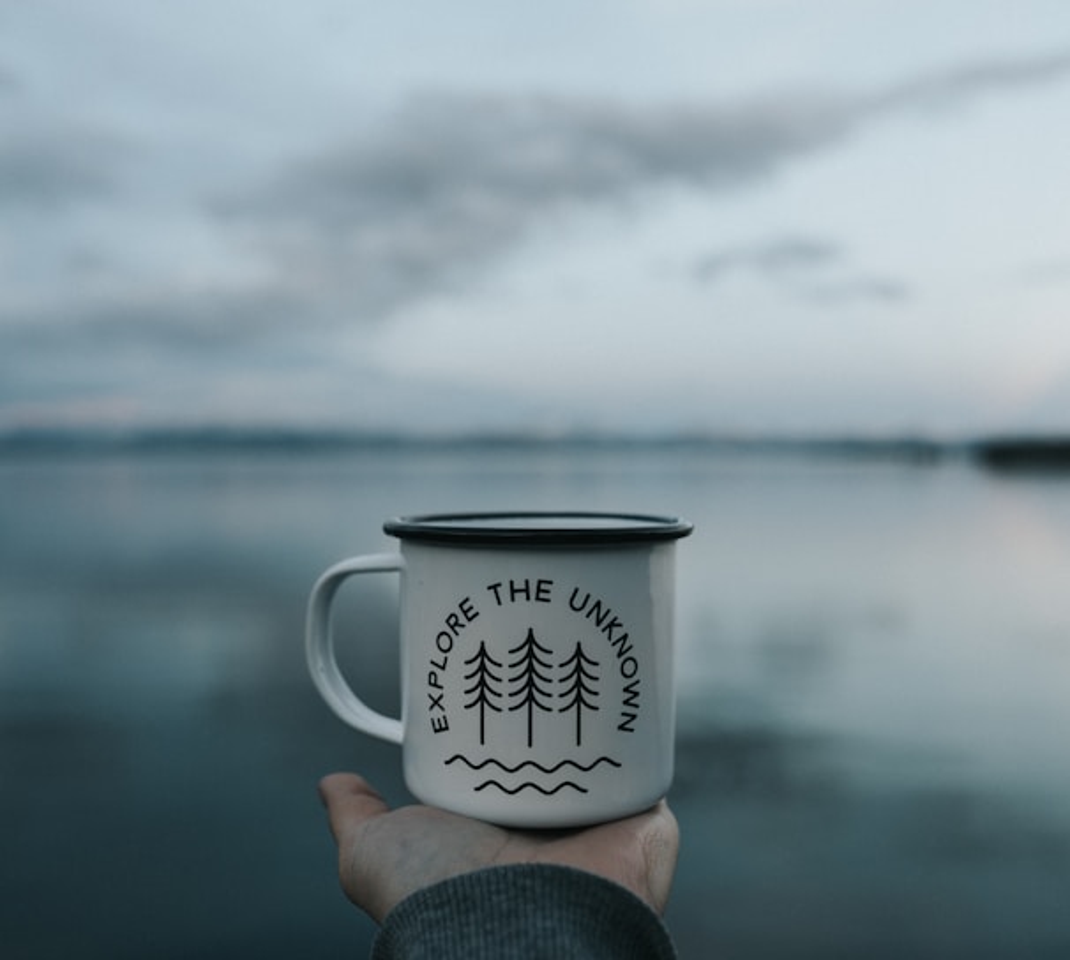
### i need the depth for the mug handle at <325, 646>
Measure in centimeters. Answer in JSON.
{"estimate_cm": 49.4}

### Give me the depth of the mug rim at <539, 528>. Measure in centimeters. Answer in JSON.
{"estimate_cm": 45.5}

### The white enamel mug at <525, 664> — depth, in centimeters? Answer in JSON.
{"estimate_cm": 43.5}

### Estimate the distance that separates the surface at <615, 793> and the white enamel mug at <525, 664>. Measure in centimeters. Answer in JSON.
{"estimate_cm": 4.7}

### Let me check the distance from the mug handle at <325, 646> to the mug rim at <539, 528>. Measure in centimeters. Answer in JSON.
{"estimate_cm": 8.8}

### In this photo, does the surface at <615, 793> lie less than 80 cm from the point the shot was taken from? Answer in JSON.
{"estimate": true}

